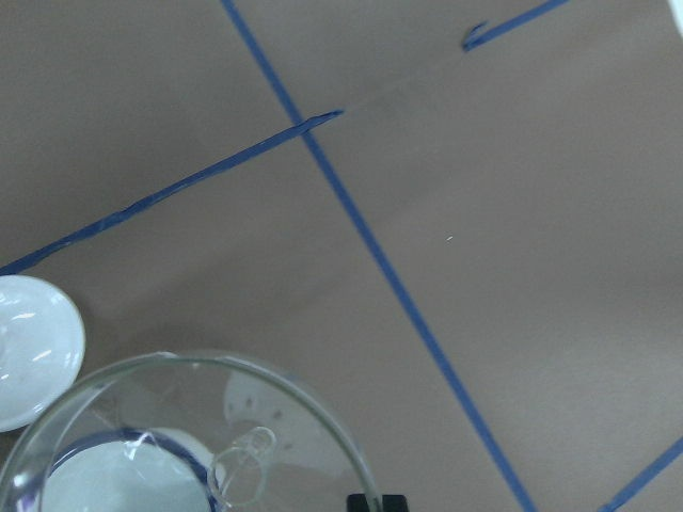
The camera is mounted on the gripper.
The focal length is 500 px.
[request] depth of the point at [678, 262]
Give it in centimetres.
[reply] It's 44.8 cm away.
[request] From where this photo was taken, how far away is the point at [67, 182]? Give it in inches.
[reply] Estimated at 15.6 in.
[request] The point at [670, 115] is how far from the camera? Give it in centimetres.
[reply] Looks like 48.5 cm.
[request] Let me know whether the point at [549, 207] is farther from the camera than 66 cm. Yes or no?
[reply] no
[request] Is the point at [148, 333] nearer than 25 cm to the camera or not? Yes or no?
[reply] no
